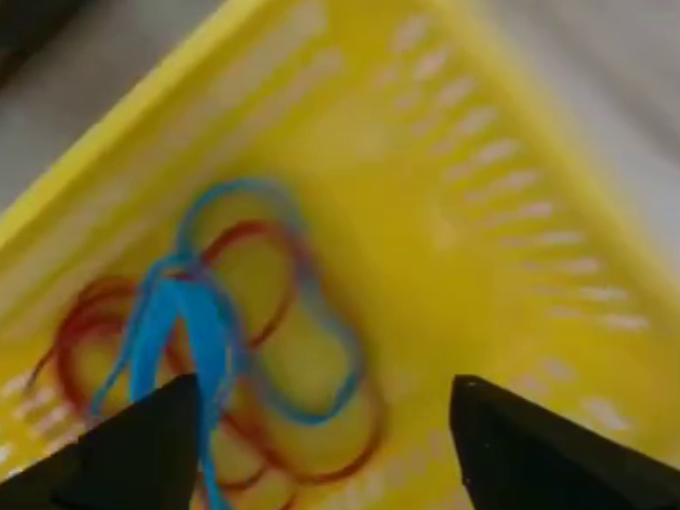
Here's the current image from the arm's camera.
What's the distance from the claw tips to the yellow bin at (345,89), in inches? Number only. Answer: 3.2
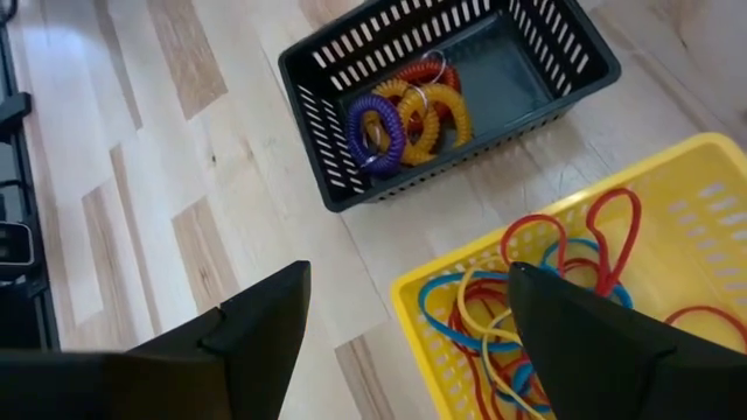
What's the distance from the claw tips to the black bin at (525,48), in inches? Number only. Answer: 7.7
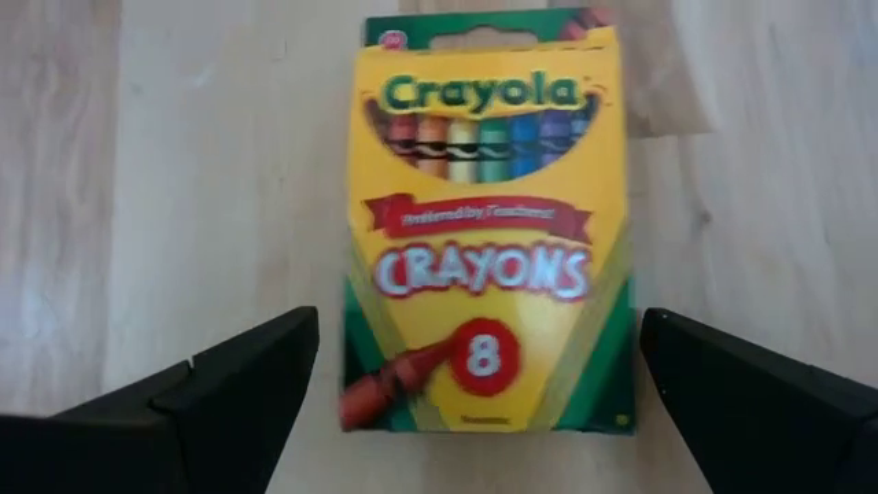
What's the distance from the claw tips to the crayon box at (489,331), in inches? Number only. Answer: 0.3
